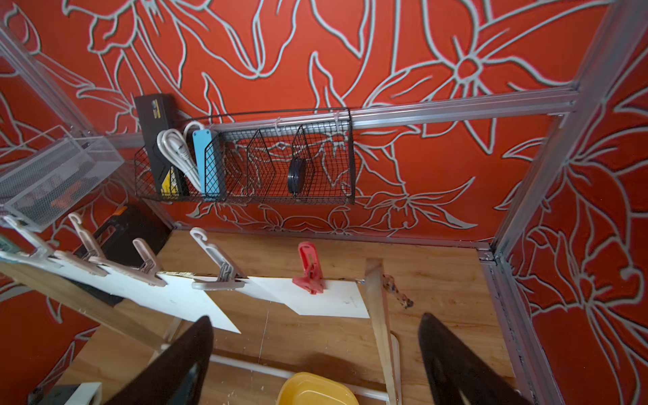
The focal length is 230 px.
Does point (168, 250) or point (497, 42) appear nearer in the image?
point (497, 42)

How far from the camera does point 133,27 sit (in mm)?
476

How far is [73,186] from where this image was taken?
572mm

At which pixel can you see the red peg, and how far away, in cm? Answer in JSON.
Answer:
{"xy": [311, 270], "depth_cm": 17.2}

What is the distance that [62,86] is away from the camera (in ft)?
2.038

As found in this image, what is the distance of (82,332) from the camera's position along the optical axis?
0.714 m

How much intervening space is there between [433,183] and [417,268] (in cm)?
22.9

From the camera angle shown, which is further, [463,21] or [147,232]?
[147,232]

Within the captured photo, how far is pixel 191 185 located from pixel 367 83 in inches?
19.76

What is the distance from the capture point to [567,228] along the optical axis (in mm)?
417

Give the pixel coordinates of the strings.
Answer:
(347,279)

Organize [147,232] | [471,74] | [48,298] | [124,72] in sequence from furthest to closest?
[147,232], [48,298], [124,72], [471,74]

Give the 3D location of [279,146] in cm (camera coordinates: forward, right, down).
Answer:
(60.1, -9.8, -12.5)

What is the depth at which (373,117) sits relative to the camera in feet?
1.565

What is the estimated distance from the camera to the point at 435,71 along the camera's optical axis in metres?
0.419

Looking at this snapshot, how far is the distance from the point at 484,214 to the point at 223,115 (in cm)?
72.6

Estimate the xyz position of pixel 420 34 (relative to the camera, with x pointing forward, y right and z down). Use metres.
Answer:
(0.387, 0.178, -0.260)

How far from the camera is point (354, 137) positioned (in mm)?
540

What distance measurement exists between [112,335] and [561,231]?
3.797 feet
